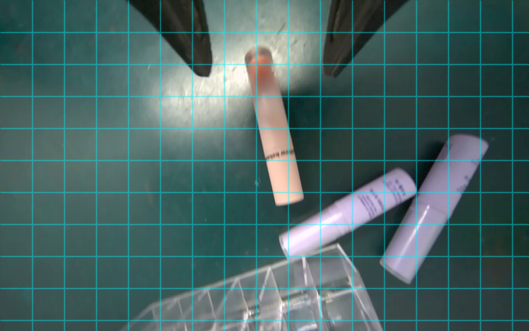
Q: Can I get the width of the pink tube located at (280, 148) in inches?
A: 0.7 inches
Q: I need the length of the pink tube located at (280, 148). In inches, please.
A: 3.5 inches
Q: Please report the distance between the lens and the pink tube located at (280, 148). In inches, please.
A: 4.2 inches
